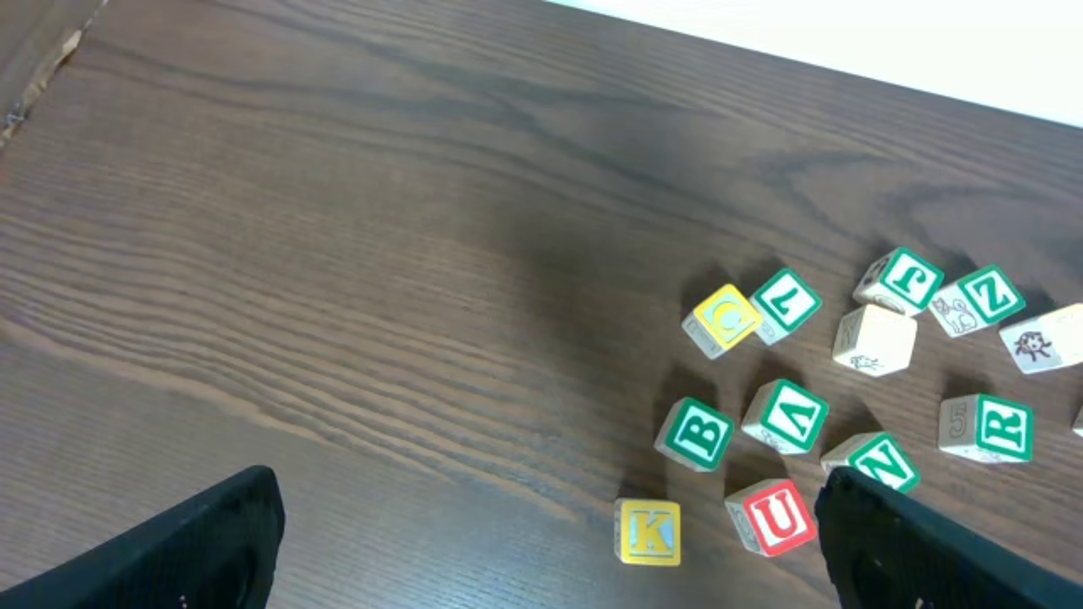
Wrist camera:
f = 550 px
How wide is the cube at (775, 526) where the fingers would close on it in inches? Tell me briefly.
Around 1.5 inches, I'd say.
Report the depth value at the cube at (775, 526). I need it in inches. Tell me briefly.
Looks like 11.0 inches.
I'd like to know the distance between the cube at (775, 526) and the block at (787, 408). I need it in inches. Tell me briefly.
Just about 2.4 inches.
